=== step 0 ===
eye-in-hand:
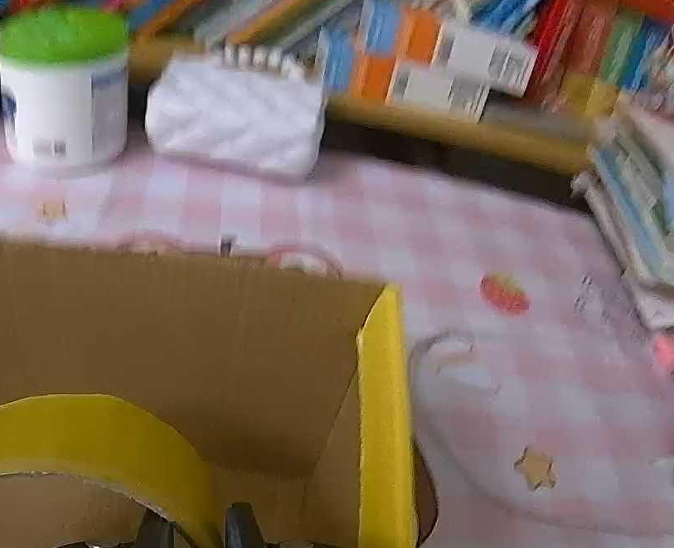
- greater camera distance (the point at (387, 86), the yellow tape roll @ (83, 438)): the point at (387, 86)
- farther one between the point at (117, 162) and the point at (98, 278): the point at (117, 162)
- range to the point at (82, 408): 4.7 inches
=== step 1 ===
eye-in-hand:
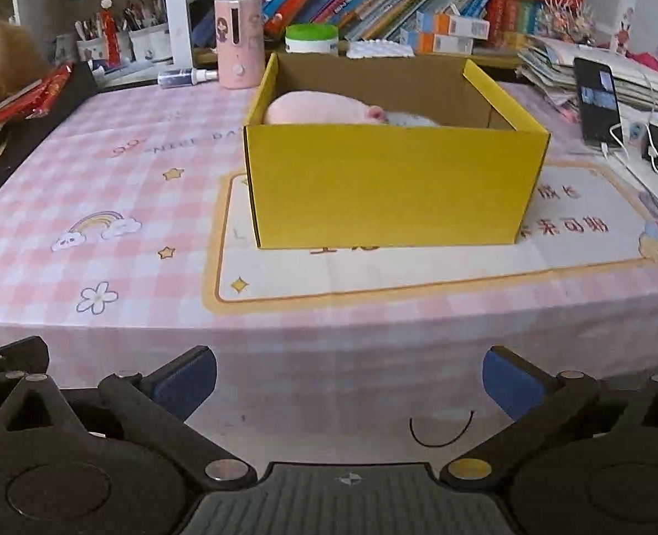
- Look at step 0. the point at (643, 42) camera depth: 22.7 inches
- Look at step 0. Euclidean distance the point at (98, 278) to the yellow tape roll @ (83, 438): 3.6 inches
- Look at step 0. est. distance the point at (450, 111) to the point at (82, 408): 18.6 inches
